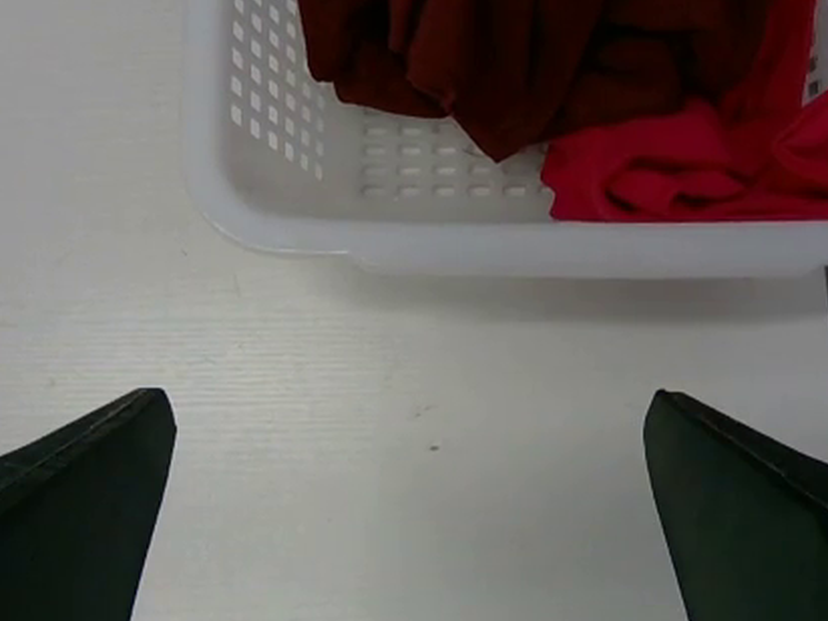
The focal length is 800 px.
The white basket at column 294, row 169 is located 18.4 cm from the end effector's fingertips.
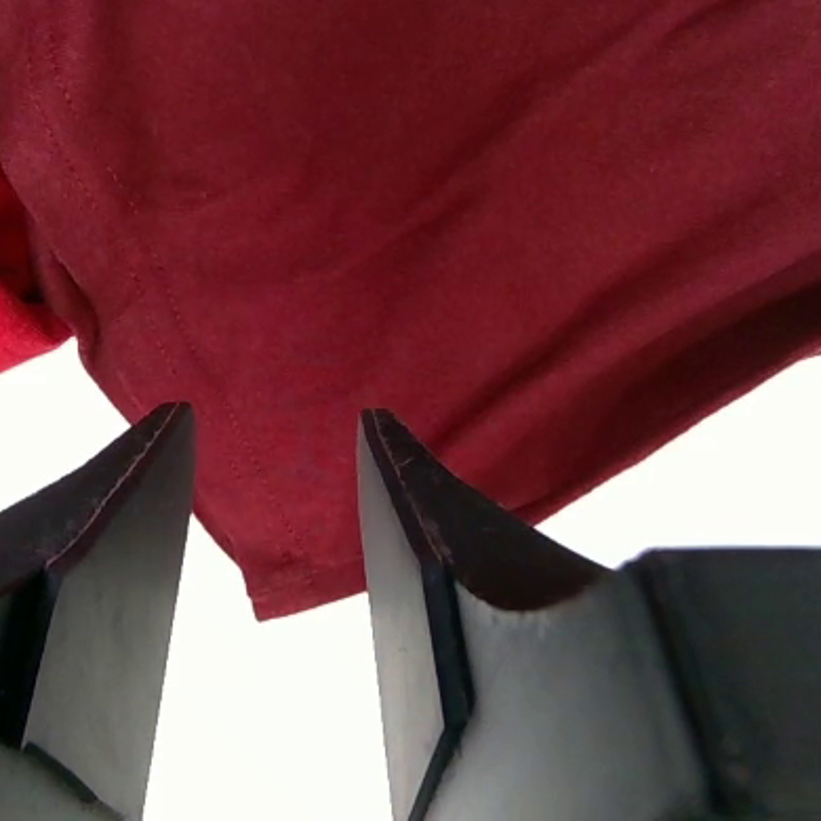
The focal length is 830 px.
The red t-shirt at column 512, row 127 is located 8.7 cm from the end effector's fingertips.
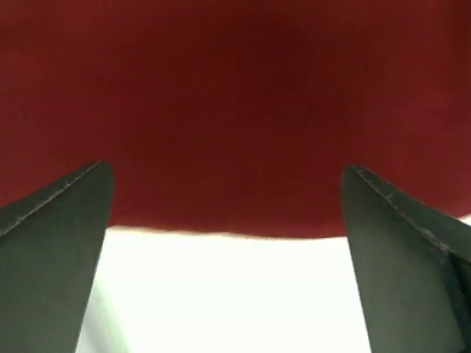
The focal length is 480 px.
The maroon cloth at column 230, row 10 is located 8.8 cm from the end effector's fingertips.
